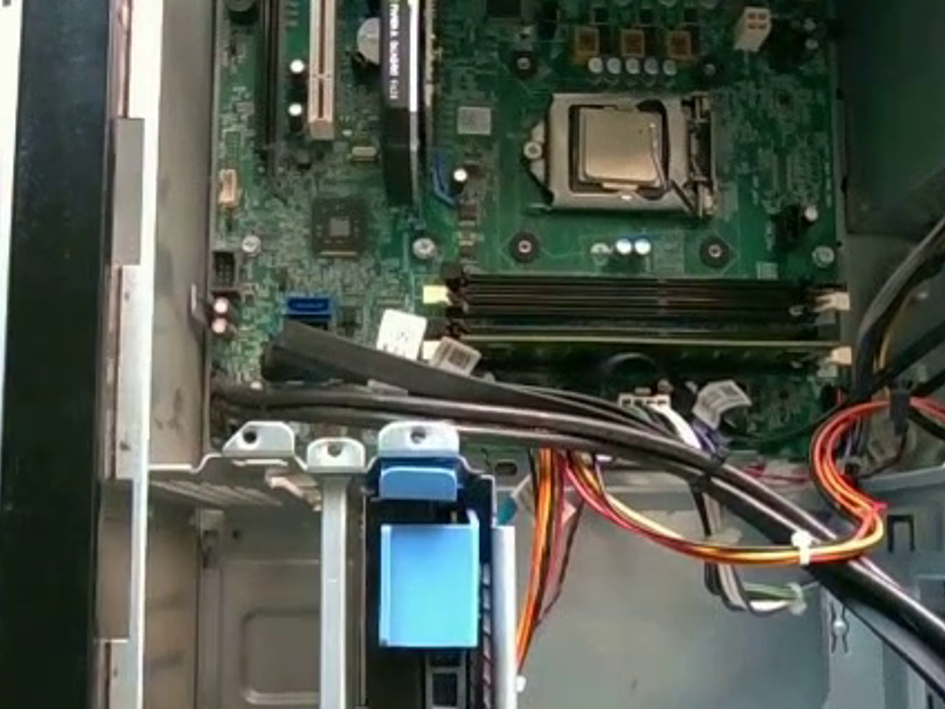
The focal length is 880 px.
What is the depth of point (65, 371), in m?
0.171
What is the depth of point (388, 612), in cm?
18.7
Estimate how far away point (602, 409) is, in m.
0.278
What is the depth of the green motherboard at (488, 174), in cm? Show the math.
Physical size ~ 24.3 cm
Edge pixels: (216, 169), (833, 182)
Apparent size = sqrt((833 - 216)**2 + (182 - 169)**2) = 617 px
Distance from the camera = focal length * physical size / apparent size = 880 * 24.3 / 617 = 34.7 cm
